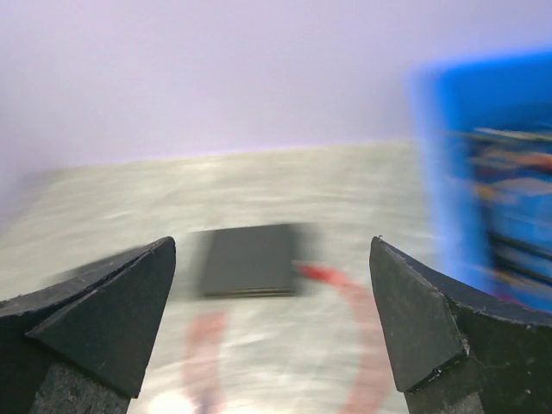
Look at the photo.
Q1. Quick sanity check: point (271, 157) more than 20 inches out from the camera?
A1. yes

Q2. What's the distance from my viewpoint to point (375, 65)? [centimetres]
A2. Its depth is about 49.0 centimetres.

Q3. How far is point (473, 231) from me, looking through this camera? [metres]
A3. Estimated at 0.381 metres.

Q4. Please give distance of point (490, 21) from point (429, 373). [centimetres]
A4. Estimated: 49.0 centimetres.

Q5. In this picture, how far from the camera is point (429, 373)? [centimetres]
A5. Close to 8.8 centimetres.

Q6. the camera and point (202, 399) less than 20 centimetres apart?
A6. no

